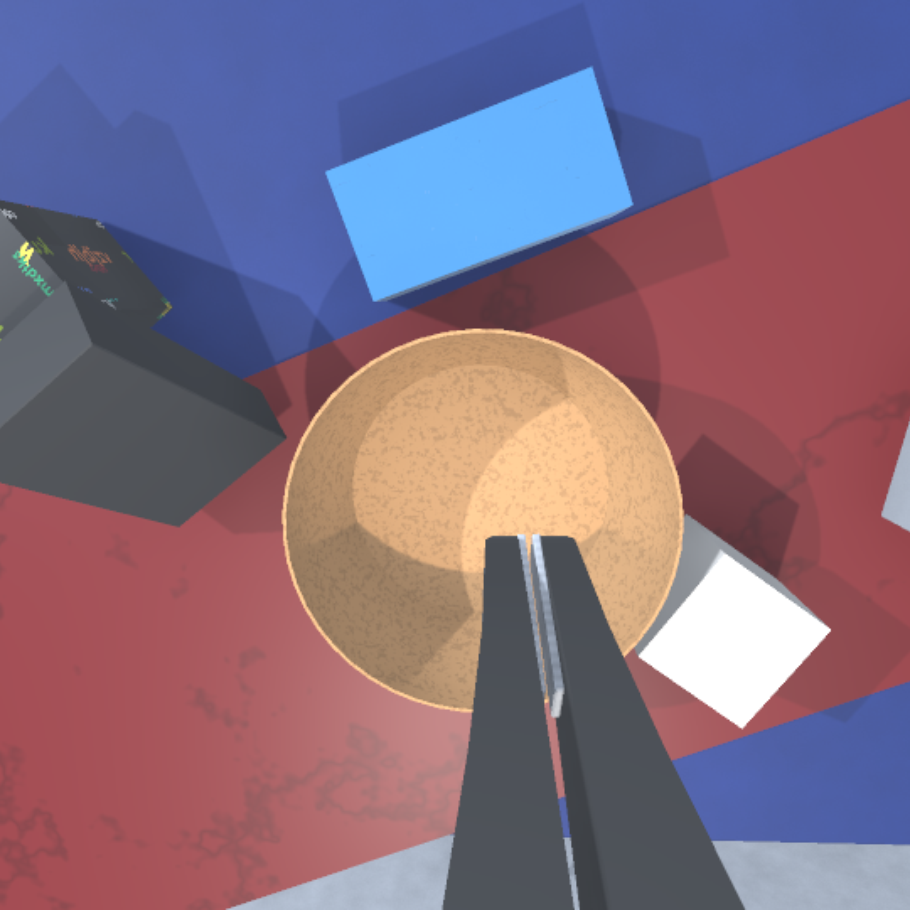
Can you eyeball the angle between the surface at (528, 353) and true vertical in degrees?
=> about 19 degrees
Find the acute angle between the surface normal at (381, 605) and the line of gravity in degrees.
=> about 68 degrees
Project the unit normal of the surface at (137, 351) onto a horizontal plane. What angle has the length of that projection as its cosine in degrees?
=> about 0 degrees
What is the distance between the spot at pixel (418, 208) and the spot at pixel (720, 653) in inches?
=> about 7.7 inches
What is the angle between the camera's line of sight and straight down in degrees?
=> about 12 degrees
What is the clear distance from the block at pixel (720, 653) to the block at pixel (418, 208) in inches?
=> about 5.0 inches
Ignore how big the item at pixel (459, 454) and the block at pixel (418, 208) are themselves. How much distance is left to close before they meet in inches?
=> about 0.8 inches
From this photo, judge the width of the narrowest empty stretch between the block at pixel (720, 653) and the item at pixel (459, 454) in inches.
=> about 0.4 inches
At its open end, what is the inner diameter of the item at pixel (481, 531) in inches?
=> about 5.4 inches
